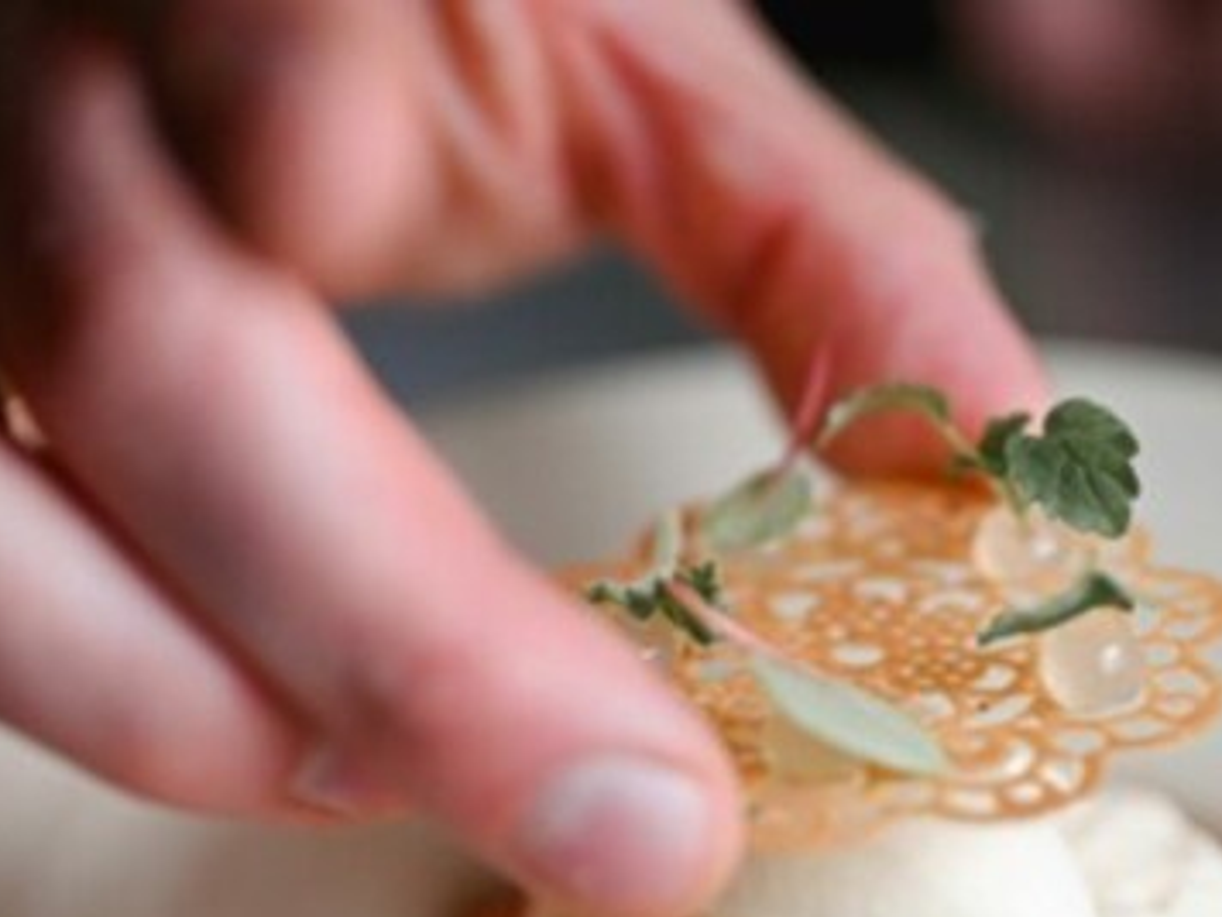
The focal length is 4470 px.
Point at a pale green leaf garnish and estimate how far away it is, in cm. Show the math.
Position in the image: (849, 719)
Edge pixels: (746, 664), (945, 767)
Apparent size = sqrt((945 - 746)^2 + (767 - 664)^2) = 224 px
Real size: about 2.1 cm
Distance = focal length * real size / apparent size = 4470 * 2.1 / 224 = 41.9 cm
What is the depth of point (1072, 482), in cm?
42.9
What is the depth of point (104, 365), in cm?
37.7
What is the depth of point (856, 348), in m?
0.47
